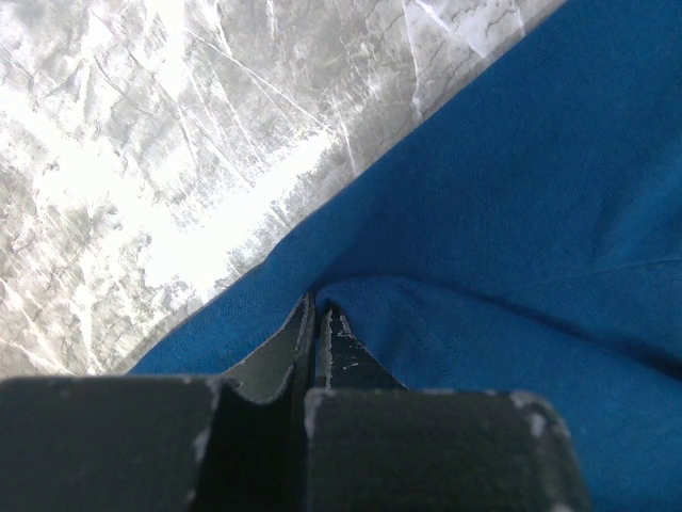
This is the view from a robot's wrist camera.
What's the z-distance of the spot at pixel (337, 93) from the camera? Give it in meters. 0.131 meters
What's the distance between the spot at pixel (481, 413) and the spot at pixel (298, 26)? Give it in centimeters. 12.7 centimeters
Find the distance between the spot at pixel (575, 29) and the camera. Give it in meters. 0.118 meters
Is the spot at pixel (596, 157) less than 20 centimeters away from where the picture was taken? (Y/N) Y
